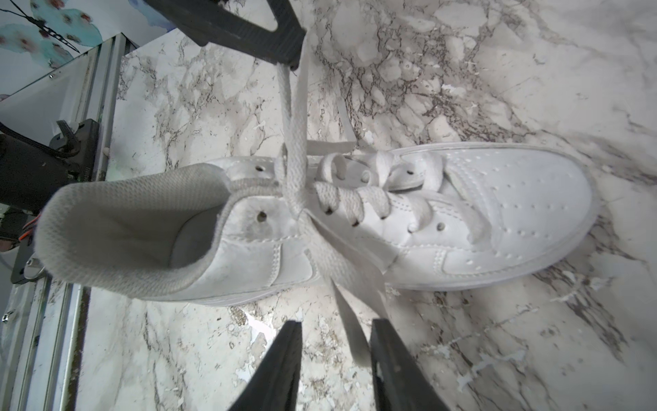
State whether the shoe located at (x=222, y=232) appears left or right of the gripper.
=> left
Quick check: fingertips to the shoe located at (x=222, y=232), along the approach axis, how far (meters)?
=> 0.021
